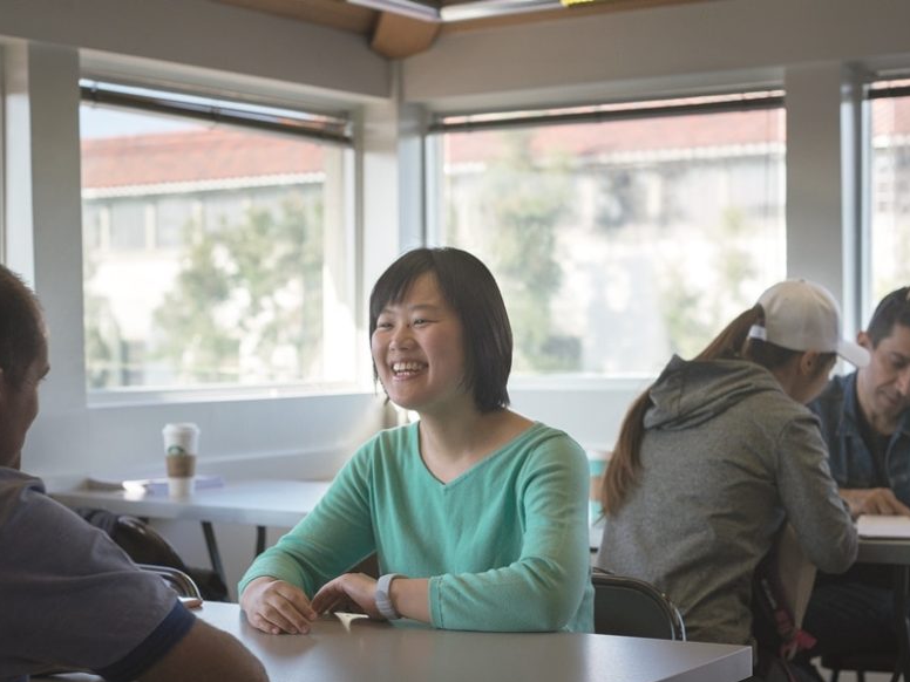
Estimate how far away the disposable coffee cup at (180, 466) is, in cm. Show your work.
Opposite edges: (180, 422), (180, 499)
Real span ≈ 22.4 cm
Span in pixels = 499 - 422 = 77 px
Focal length ≈ 1490 px
Distance = focal length × real span / span in pixels = 1490 × 22.4 / 77 = 433.5 cm
